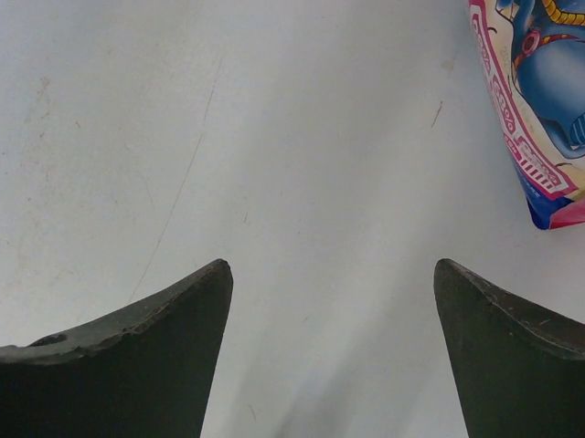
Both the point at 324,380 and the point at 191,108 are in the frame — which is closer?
the point at 324,380

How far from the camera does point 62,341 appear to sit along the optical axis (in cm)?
8.3

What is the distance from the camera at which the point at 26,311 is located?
39.4cm

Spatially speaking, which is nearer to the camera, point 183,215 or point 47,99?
point 183,215

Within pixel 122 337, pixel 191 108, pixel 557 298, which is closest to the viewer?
pixel 122 337

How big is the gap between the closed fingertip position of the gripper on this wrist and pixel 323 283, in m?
0.203

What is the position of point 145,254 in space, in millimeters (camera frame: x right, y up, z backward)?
(-134, -32, -377)

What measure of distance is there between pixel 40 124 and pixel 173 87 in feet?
0.446

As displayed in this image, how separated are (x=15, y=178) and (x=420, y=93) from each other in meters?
0.391

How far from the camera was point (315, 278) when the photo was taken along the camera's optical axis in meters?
0.349

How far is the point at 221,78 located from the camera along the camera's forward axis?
0.375 metres

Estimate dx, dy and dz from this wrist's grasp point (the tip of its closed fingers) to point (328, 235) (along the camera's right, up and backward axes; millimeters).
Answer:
(18, 3, -201)

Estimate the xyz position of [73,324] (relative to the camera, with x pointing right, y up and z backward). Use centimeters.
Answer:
(-20.2, -9.8, -38.5)

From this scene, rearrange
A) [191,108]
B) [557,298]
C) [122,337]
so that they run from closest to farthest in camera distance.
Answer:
[122,337]
[557,298]
[191,108]

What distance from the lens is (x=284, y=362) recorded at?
1.145 ft

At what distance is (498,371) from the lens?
0.285 feet

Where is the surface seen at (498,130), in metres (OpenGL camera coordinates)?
(0.182, 0.078, -0.330)

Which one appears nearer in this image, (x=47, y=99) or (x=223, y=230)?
(x=223, y=230)

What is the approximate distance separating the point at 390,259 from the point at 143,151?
0.250 meters

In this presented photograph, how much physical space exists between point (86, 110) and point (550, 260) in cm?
44.8

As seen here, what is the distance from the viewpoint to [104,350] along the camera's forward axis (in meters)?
0.074

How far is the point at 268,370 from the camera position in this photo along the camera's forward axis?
1.152ft

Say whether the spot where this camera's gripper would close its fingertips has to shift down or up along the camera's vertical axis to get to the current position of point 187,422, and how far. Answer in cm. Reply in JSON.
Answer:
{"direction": "down", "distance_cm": 3.7}

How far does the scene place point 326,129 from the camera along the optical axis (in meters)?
0.356

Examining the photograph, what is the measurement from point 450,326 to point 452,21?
0.320m

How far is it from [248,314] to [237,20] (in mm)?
274

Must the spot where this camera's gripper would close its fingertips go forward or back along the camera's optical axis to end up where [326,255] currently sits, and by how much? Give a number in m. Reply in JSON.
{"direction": "forward", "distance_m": 0.200}
